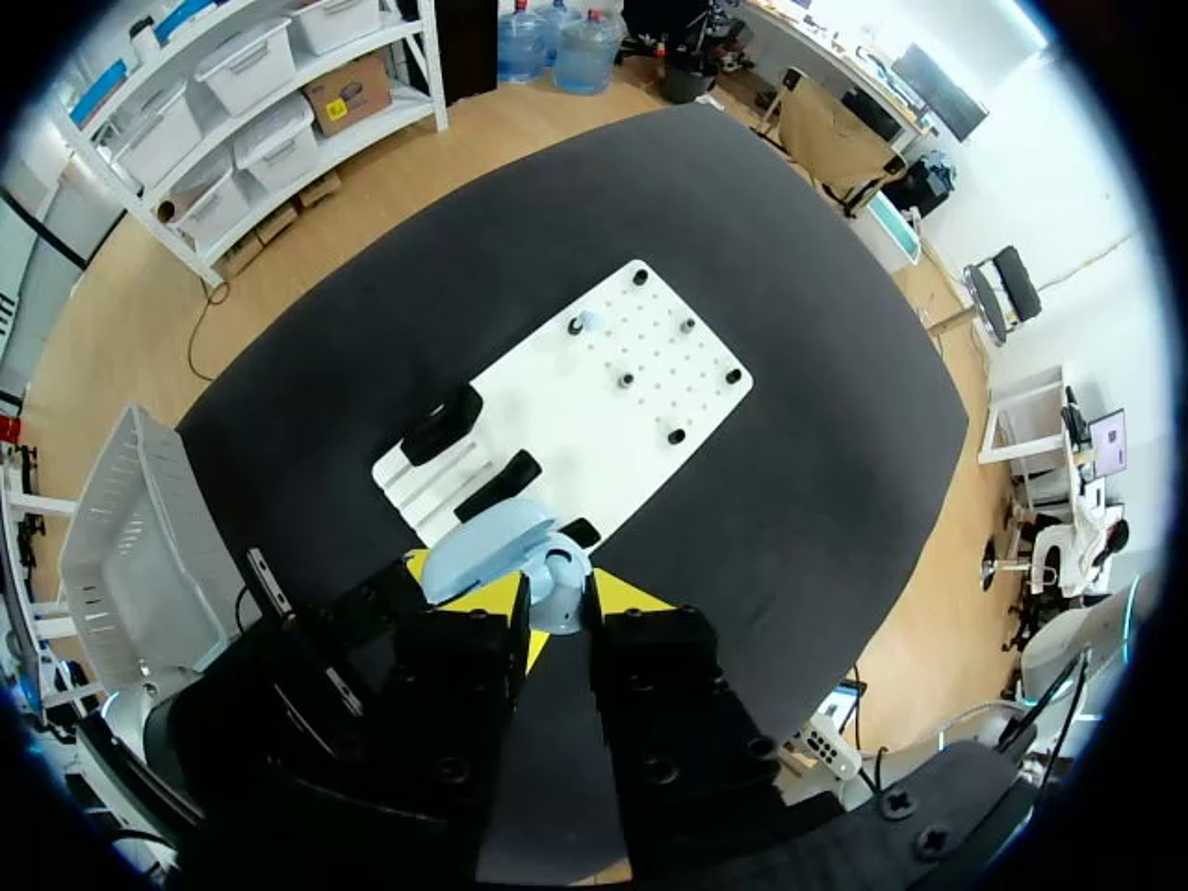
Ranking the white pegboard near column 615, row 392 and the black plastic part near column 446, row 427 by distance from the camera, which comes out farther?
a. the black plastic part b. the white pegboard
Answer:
b.
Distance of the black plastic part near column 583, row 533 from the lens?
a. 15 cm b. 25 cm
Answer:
b.
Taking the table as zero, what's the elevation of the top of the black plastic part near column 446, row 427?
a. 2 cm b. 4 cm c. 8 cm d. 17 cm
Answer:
b.
